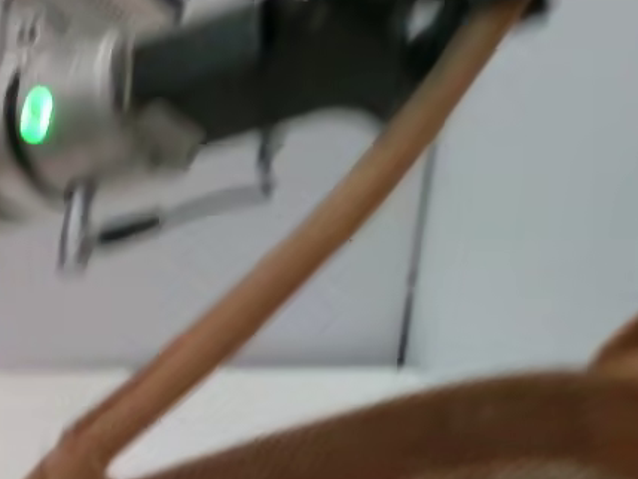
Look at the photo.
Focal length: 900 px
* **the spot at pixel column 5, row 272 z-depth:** 76.1cm.
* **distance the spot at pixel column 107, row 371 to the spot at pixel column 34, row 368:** 5.9cm.
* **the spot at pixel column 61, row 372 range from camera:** 78.0cm.
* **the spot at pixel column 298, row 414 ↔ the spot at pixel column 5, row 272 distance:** 26.8cm.
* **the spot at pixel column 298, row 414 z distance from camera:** 74.2cm.
